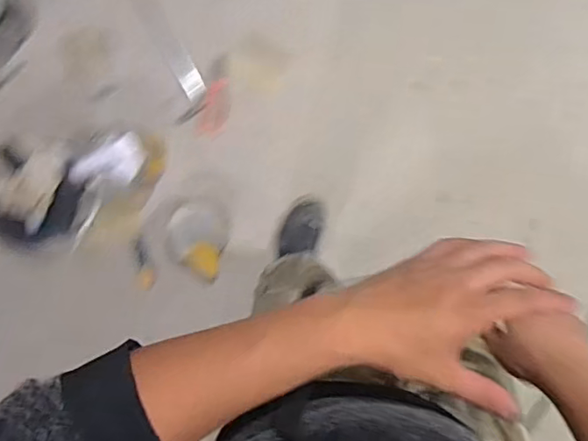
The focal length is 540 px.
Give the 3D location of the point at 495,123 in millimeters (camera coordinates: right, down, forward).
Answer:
(477, -234, 1282)

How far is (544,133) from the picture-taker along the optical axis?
126.6 centimetres

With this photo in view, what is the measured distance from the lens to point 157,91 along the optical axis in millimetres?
1320

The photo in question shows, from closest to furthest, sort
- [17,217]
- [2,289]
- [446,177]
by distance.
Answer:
1. [17,217]
2. [446,177]
3. [2,289]

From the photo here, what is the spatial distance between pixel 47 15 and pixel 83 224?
51.6 centimetres

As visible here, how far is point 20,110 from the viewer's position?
1303 mm

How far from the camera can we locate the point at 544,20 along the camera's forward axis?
1.228 m

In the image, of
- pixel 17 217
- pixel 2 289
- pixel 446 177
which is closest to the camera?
pixel 17 217

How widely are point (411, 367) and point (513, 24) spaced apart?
1097 millimetres

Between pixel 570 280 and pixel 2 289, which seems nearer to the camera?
pixel 570 280

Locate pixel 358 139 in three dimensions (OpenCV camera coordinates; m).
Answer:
(0.160, -0.203, 1.334)

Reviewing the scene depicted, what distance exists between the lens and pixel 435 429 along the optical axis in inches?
16.83

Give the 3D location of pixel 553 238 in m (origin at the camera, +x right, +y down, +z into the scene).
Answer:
(0.610, 0.038, 1.297)

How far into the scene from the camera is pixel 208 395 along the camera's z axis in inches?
14.09

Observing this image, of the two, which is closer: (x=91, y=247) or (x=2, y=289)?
(x=91, y=247)

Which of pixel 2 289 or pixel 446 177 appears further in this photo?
pixel 2 289

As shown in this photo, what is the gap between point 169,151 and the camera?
1.330 meters

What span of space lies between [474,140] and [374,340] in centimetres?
102.5

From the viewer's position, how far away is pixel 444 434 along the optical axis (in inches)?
16.67

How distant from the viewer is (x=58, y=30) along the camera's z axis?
1.259 metres

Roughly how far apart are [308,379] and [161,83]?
1096mm

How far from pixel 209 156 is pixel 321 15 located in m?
0.437

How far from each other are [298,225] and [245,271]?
0.571 ft
